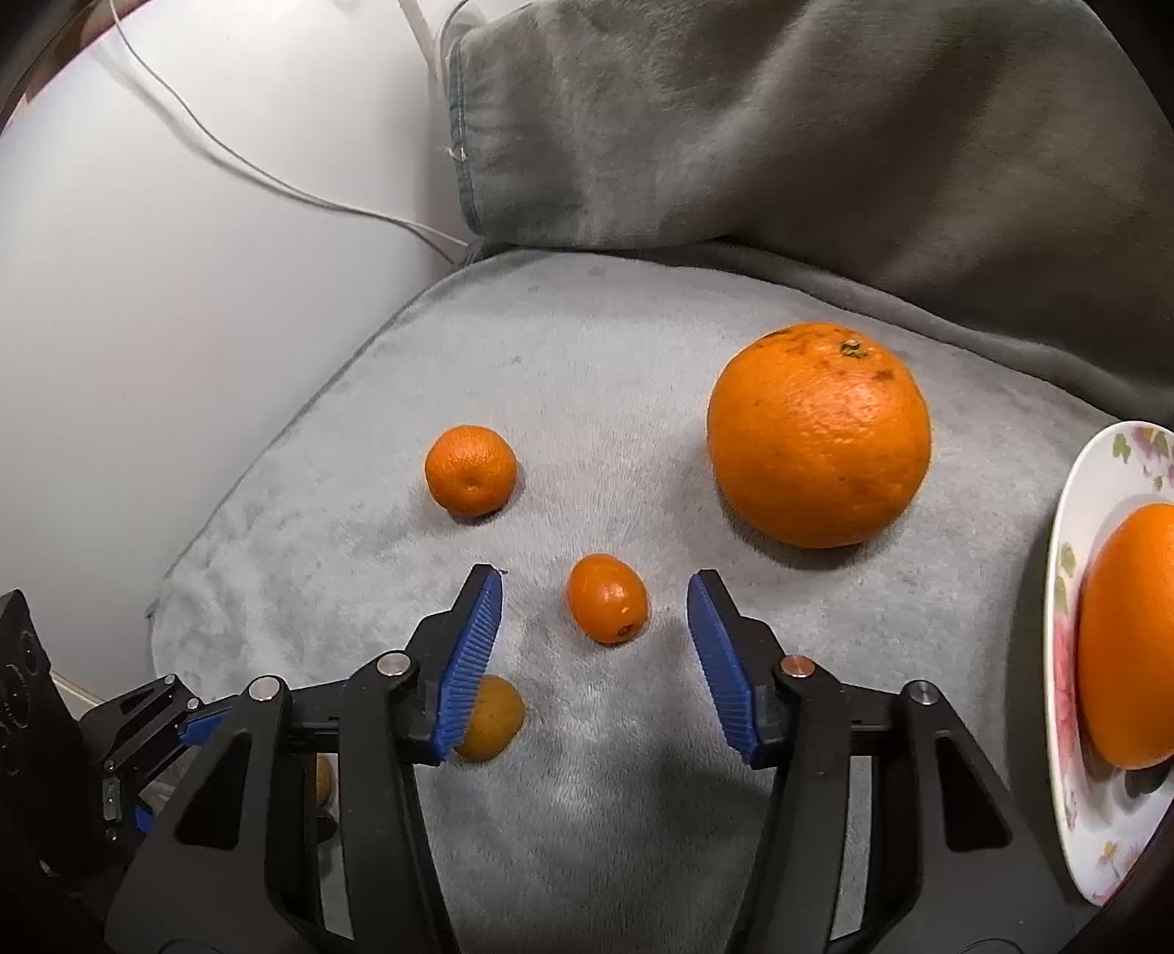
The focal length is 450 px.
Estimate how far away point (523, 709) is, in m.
0.120
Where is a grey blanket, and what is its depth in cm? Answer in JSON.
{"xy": [613, 829], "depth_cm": 9.5}
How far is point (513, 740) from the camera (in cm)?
12.0
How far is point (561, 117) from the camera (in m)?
0.225
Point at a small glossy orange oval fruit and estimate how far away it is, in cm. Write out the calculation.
Position in the image: (605, 591)
Edge pixels: (574, 566), (638, 631)
Span in the image = √((638 − 574)² + (631 − 566)²) = 91 px
Physical span ≈ 2.7 cm
Depth = focal length × physical span ÷ span in the image = 450 × 2.7 ÷ 91 = 13.4 cm
